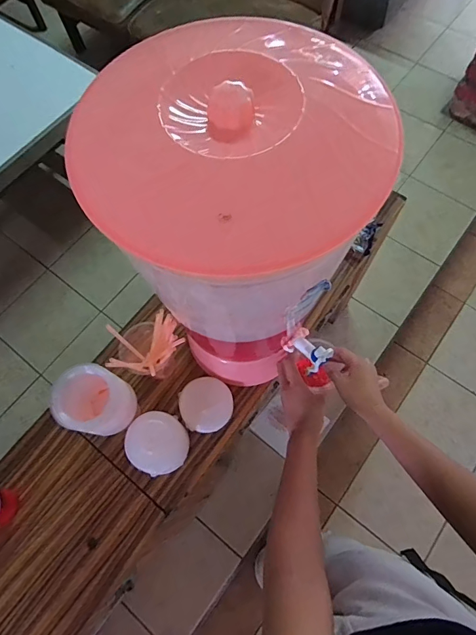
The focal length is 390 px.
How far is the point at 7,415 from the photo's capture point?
1.301 meters

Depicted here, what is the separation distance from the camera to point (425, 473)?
44.6 cm

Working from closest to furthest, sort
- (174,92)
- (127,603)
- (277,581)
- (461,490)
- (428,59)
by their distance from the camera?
(174,92)
(277,581)
(461,490)
(127,603)
(428,59)

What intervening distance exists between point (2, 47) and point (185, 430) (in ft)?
4.473

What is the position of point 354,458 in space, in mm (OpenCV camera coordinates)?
(390, 474, 1324)

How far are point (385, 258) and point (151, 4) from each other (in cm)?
121.5

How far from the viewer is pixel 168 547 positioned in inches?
44.35

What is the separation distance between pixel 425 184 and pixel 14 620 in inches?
68.09

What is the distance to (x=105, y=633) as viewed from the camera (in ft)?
3.542

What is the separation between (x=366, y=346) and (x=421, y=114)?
3.454ft

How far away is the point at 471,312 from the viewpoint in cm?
148.0

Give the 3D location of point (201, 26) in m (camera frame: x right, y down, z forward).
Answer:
(-0.032, -0.259, 0.352)

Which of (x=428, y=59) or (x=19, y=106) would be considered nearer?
(x=19, y=106)

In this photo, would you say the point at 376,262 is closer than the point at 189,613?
No

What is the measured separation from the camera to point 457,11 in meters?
1.747

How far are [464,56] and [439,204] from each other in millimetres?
730

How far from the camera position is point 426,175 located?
1.539m

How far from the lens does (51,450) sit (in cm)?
70.2

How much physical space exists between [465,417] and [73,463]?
1.234 metres

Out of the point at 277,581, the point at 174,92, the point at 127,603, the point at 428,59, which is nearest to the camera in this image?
the point at 174,92

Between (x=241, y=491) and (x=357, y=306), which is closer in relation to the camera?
(x=241, y=491)

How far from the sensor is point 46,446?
0.701m

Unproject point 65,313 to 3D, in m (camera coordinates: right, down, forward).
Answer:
(-0.622, -0.013, 1.422)
